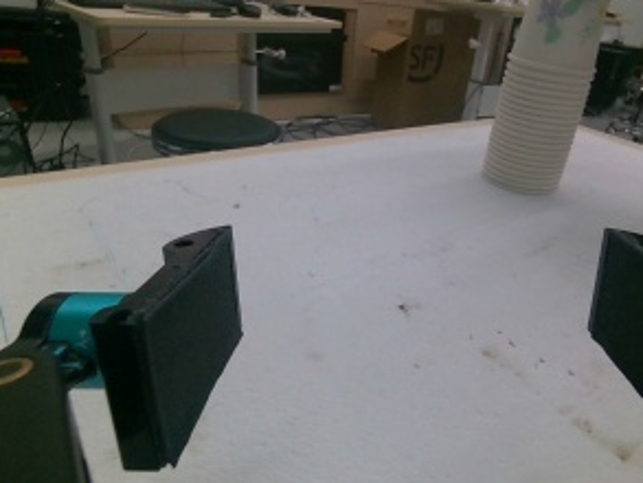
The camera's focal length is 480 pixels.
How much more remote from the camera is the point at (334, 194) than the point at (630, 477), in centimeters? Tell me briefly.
21.6 cm farther.
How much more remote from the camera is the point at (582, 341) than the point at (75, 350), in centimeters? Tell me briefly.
15.7 cm farther.
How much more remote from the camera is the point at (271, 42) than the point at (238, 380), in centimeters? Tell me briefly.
240.3 cm farther.
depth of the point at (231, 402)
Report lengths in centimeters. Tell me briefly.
The camera is 19.5 cm from the point at (231, 402).
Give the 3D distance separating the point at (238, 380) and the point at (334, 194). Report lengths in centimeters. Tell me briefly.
20.7 cm
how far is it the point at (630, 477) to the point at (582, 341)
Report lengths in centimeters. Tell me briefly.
Roughly 8.1 cm in a straight line.
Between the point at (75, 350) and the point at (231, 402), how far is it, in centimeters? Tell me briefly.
Roughly 12.7 cm in a straight line.
